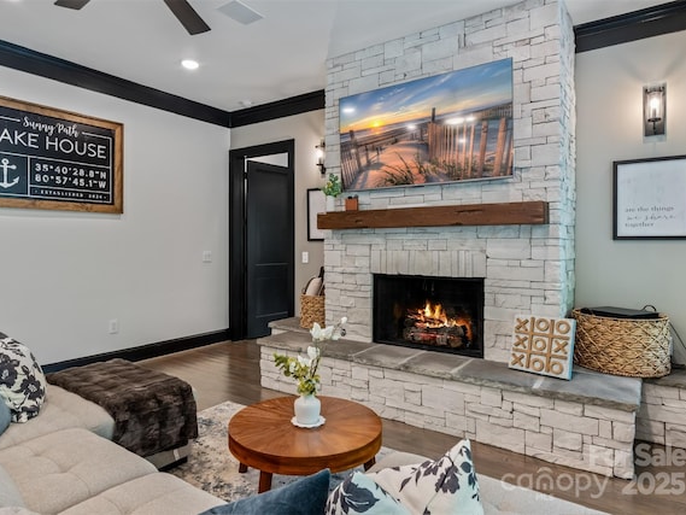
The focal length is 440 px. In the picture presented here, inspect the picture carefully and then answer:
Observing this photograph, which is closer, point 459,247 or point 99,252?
point 459,247

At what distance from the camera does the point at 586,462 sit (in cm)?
255

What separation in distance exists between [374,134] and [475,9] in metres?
1.15

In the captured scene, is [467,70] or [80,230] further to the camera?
[80,230]

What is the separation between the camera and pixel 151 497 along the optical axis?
1.48 metres

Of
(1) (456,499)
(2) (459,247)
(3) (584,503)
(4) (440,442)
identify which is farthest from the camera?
(2) (459,247)

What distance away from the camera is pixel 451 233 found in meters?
3.47

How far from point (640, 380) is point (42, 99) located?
16.8ft

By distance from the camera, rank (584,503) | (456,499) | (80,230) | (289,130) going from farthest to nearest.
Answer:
(289,130)
(80,230)
(584,503)
(456,499)

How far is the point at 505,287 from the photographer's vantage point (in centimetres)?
326

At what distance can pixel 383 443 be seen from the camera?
2862 millimetres

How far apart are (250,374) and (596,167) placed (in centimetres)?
345

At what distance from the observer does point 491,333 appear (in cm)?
331

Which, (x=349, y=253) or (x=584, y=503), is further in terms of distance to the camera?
(x=349, y=253)

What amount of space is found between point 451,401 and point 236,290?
343cm

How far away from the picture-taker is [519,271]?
320 cm

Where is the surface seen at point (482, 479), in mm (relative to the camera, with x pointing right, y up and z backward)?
(458, -728, -1475)

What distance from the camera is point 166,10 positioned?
3121 mm

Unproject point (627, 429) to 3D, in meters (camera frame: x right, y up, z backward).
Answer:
(1.53, -0.93, -2.44)

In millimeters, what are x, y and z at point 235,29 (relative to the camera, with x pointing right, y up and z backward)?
(-830, 1760, -3405)

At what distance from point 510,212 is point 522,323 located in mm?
764

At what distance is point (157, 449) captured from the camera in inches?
92.5

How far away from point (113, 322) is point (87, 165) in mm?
1568
